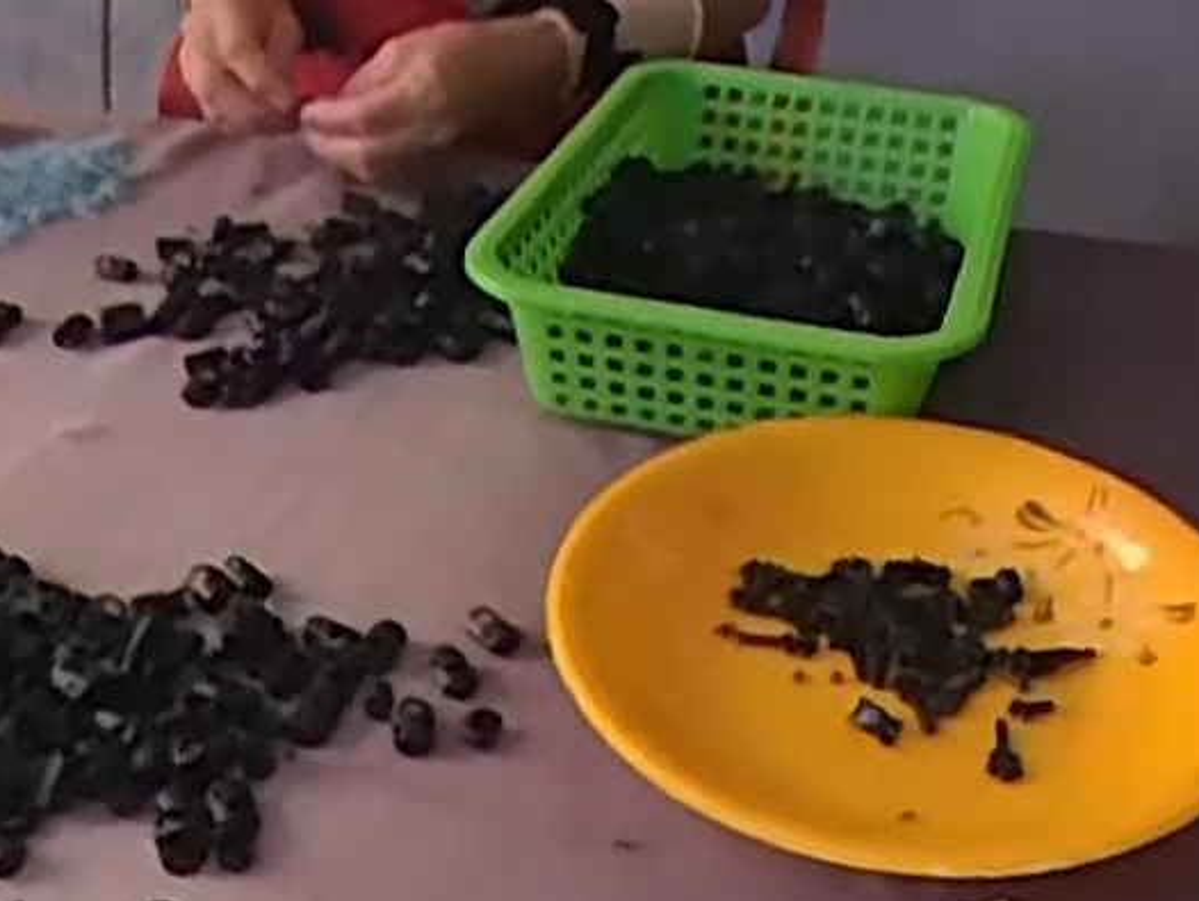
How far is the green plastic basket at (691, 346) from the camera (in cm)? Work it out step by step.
Endpoints: (463, 252), (1006, 252)
Actual size: about 27.0 cm
Apparent size = 1006 - 463 = 543 px
Focal length: about 1640 px
Distance = focal length * actual size / apparent size = 1640 * 27.0 / 543 = 81.5 cm
